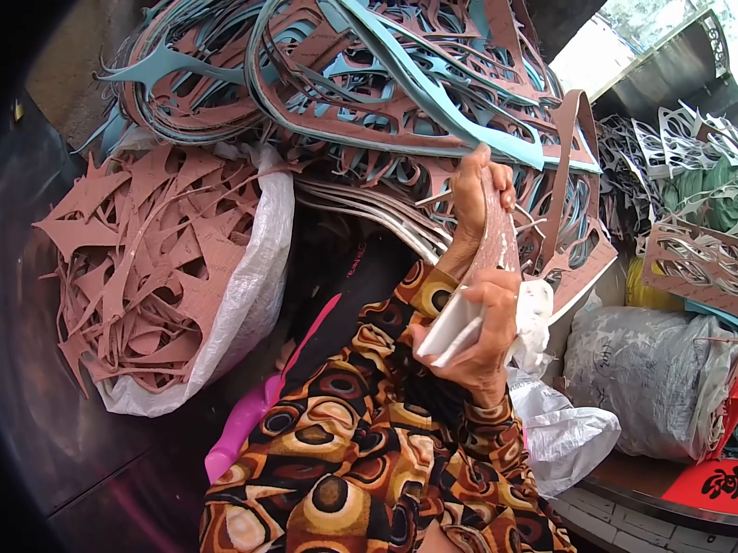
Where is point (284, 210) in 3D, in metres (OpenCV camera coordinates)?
(-0.121, -0.093, 0.384)

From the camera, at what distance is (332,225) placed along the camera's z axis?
2.270 ft

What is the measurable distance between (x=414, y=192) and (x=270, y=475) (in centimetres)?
55.0

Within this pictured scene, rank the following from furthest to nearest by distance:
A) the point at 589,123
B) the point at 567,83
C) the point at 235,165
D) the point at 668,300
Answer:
the point at 567,83 → the point at 668,300 → the point at 589,123 → the point at 235,165

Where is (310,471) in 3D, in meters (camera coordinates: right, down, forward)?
(-0.043, 0.125, 0.150)

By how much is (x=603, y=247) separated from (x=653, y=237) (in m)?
0.187

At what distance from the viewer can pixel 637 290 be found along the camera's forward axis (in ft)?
2.865

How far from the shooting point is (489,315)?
19.8 cm

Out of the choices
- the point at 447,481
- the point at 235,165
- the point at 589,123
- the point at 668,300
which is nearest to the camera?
the point at 447,481

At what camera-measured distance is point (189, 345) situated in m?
0.357

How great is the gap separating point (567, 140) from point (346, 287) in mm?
551

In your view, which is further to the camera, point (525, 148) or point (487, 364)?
point (525, 148)

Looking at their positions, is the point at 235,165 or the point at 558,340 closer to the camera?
the point at 235,165

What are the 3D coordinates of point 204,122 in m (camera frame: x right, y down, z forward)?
(-0.241, -0.213, 0.308)

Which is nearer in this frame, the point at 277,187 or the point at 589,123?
the point at 277,187

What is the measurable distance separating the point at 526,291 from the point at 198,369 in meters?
0.417

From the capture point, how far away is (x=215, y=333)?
302 millimetres

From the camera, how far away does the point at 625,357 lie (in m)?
0.545

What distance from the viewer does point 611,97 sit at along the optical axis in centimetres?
86.4

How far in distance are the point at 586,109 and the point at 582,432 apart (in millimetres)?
776

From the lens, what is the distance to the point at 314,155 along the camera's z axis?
0.500 m

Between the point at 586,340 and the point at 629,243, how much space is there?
2.232 ft

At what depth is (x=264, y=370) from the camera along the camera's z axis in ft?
2.785
